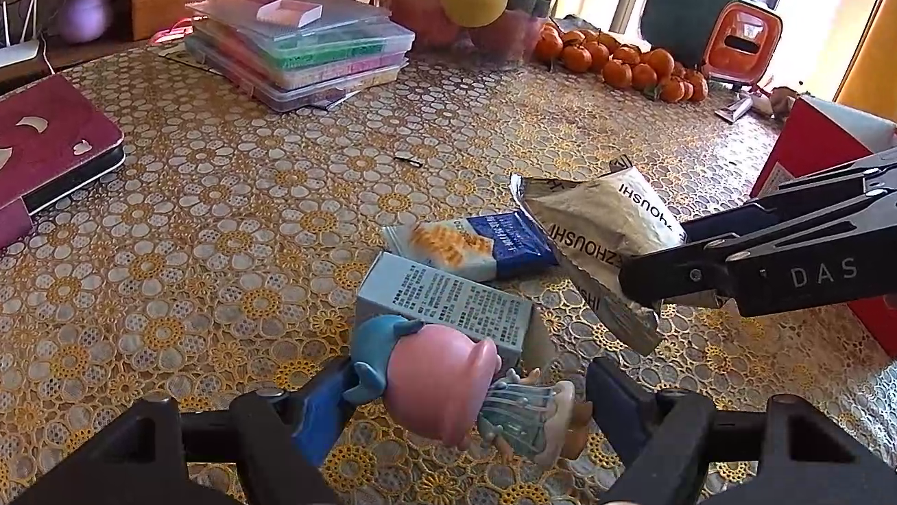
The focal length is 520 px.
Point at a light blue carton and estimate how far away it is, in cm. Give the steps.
Position in the image: (444, 304)
Endpoints: (360, 287), (528, 330)
Apparent size = √((528 - 360)² + (330 - 287)²) = 173 px
Physical size ≈ 7.1 cm
Depth = focal length · physical size / apparent size = 520 · 7.1 / 173 = 21.3 cm
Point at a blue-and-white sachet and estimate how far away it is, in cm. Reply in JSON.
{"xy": [478, 242], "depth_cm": 26.8}
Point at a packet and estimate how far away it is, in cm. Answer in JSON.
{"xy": [605, 218], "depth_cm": 21.2}
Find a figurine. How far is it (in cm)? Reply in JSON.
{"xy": [444, 390], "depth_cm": 13.2}
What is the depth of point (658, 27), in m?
0.681
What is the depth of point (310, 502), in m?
0.061
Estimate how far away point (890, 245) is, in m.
0.102
